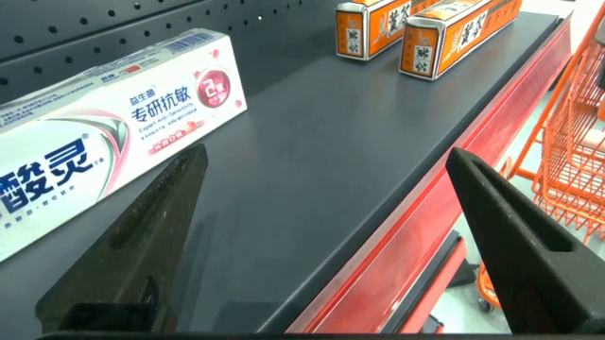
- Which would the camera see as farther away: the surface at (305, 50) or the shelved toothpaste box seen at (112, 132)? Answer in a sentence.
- That's the surface at (305, 50).
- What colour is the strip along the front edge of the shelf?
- Red.
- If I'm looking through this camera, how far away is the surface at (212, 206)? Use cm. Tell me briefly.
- Somewhere near 17.4 centimetres.
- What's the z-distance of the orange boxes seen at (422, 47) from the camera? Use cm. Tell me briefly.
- Estimated at 24.6 centimetres.
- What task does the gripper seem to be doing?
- It seems to be picking up or arranging boxed goods on a store shelf.
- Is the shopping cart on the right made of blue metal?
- No, the shopping cart is orange.
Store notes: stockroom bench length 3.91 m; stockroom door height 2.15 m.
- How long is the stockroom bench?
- 3.91 m
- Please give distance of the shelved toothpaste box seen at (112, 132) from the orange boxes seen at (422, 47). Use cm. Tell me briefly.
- approx 23.0 centimetres
